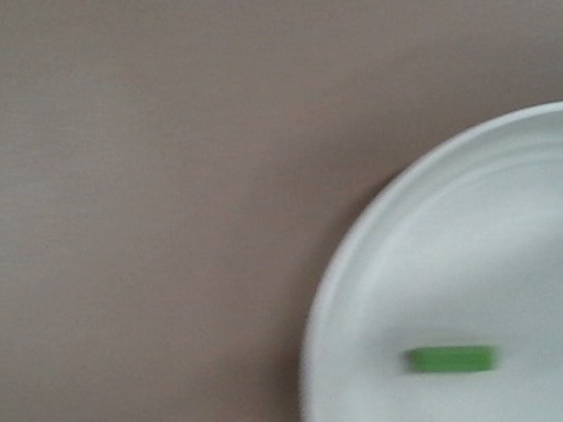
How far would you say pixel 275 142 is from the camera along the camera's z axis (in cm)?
23.5

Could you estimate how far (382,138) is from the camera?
235 millimetres

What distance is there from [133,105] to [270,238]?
0.070m

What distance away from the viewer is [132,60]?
23.3cm

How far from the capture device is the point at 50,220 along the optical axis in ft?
0.779

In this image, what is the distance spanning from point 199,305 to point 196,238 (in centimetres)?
2.6

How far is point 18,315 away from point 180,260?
0.219 feet

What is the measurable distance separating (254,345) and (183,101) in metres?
0.096

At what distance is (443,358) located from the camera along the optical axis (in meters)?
0.235

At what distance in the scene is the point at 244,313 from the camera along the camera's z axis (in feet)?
0.789

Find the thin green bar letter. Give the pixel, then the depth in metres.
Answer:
(453, 358), 0.235 metres

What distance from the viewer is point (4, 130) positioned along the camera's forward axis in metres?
0.235

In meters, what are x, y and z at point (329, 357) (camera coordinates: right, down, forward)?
(0.018, 0.053, 0.223)

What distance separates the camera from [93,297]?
240 millimetres

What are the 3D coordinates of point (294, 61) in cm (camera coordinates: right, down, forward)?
(0.5, -5.4, 23.3)
